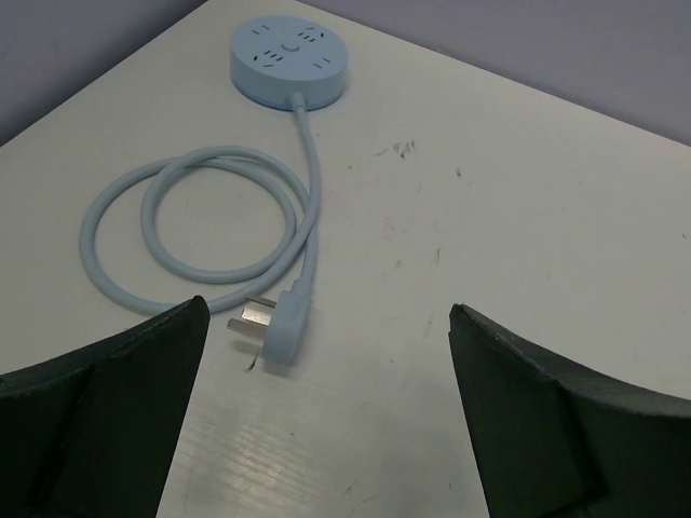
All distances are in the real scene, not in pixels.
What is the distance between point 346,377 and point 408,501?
0.222 feet

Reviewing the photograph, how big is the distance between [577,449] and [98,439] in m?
0.09

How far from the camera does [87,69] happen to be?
13.49 inches

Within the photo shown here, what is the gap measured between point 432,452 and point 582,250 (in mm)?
205

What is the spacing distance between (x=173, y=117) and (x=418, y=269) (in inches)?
8.70

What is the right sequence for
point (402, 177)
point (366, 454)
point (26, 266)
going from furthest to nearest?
point (402, 177), point (26, 266), point (366, 454)

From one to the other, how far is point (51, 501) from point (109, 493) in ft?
0.05

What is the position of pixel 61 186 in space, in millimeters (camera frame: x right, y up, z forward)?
(-183, 49, 271)

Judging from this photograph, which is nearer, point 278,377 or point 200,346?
point 200,346

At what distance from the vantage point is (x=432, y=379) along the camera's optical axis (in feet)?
0.79

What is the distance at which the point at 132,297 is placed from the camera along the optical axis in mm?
235

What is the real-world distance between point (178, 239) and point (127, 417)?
18.4 cm

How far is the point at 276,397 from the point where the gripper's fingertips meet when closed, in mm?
93

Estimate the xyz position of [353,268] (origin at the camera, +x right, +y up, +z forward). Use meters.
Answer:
(0.006, -0.004, 0.276)

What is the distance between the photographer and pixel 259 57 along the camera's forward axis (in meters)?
0.34

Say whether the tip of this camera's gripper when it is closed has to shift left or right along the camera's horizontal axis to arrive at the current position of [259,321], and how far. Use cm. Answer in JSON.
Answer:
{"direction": "left", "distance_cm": 3.9}

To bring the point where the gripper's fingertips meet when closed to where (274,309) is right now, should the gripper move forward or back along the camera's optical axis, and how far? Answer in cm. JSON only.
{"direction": "forward", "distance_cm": 7.2}

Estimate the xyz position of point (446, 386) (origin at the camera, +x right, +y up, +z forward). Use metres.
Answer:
(0.058, -0.071, 0.240)

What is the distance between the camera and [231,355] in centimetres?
22.8

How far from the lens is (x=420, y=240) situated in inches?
11.83

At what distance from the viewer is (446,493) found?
0.21 meters

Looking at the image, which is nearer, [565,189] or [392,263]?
[392,263]

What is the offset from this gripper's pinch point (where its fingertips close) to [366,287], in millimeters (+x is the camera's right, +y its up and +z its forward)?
(20, 1, 120)

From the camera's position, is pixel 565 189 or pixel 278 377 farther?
pixel 565 189

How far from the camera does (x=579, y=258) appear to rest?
0.32 metres

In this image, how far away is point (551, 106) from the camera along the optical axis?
0.43m

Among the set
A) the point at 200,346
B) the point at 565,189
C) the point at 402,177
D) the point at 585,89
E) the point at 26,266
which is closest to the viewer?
the point at 200,346
